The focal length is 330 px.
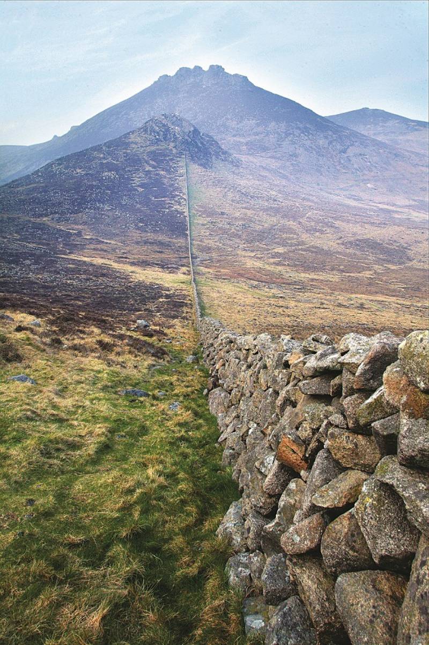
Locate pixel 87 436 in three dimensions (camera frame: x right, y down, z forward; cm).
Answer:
(-358, 323, 920)

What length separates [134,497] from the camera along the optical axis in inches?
267

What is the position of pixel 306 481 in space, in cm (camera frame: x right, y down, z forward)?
(136, 235, 482)

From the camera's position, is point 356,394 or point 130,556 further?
point 130,556

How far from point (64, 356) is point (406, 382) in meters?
15.2

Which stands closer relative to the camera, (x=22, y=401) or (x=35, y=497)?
(x=35, y=497)

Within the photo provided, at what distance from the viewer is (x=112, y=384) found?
13.7 metres

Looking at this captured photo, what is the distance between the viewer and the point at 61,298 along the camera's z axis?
108 feet

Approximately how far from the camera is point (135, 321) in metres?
27.7

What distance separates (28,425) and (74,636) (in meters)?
6.54

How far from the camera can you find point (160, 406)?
12.1 meters

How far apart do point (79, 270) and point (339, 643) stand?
195 ft

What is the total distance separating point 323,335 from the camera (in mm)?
6848

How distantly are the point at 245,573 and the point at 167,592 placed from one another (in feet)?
3.85

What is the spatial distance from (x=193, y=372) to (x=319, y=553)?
13257 mm

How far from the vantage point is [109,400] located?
1211 centimetres

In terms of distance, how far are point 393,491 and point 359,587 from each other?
3.17ft

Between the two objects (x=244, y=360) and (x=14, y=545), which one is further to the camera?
(x=244, y=360)

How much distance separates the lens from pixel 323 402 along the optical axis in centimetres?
526

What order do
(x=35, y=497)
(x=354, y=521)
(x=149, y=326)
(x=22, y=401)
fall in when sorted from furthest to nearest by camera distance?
(x=149, y=326) > (x=22, y=401) > (x=35, y=497) > (x=354, y=521)

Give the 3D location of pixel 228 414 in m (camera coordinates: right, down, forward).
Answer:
(0.45, 3.01, 10.63)

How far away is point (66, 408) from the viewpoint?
10.8m

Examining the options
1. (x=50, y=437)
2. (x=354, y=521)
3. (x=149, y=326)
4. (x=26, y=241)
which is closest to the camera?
(x=354, y=521)
